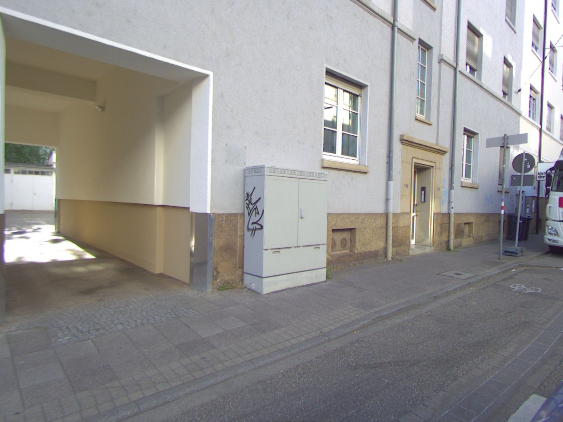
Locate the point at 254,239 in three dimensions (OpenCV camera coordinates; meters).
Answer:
(-0.41, 0.42, 5.34)

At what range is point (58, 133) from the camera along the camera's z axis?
1269cm

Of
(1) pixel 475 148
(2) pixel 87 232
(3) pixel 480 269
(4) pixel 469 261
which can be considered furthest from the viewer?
(1) pixel 475 148

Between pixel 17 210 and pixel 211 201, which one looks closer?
pixel 211 201

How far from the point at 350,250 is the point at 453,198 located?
16.4 ft

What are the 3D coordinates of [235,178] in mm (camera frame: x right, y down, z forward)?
(-699, -493, 5453)

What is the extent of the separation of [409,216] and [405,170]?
3.74 feet

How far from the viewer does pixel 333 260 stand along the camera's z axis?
6964 mm

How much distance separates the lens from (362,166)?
24.4 feet

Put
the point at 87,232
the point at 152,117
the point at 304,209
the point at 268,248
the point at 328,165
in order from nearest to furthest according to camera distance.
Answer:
the point at 268,248
the point at 304,209
the point at 152,117
the point at 328,165
the point at 87,232

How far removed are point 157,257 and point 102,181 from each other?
3.42 metres

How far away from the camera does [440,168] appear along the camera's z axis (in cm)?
1003

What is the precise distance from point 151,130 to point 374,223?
4997mm

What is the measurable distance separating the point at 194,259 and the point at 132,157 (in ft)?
10.1

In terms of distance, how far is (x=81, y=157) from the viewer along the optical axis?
10233 millimetres

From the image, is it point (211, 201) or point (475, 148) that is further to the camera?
point (475, 148)

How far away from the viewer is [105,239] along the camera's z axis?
8.81 meters

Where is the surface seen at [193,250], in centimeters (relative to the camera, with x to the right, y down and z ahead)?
(-131, 57, 532)

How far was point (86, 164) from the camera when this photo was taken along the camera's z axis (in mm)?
9874

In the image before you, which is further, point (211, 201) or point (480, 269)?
point (480, 269)

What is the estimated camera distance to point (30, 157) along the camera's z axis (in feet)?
106

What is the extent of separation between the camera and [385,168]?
26.8ft

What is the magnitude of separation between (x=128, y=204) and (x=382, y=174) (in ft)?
18.5
